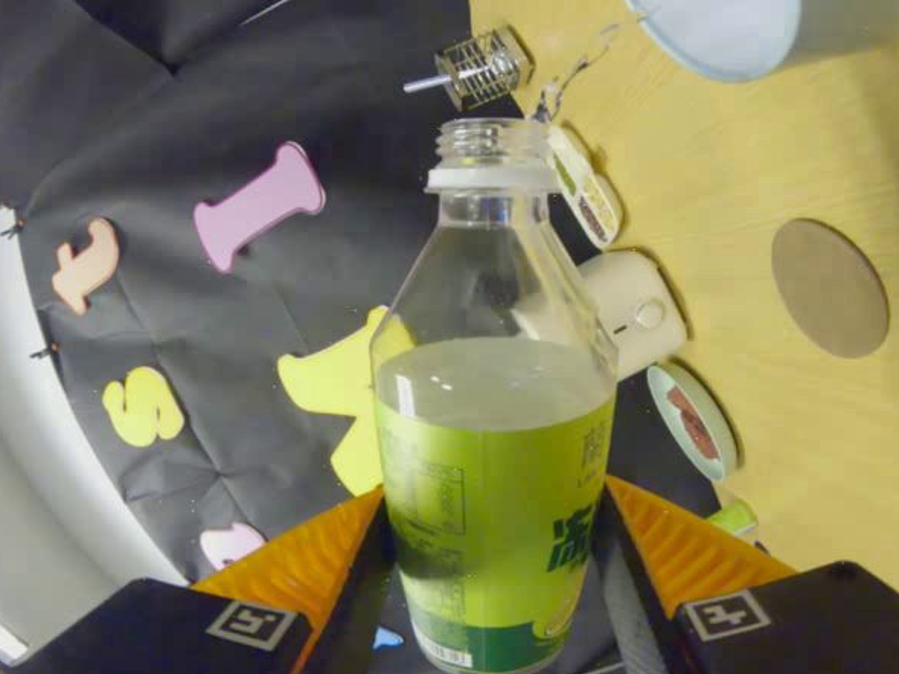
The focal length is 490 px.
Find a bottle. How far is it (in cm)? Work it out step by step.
Position in the image: (489, 342)
Edge pixels: (377, 405), (614, 390)
Size in pixels = √((614 − 377)² + (405 − 390)²) = 237 px
True size ≈ 5.4 cm
Distance from the camera = focal length × true size / size in pixels = 490 × 5.4 / 237 = 11.2 cm
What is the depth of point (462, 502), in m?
0.098
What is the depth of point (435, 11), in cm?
79.0
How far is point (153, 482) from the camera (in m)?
0.873
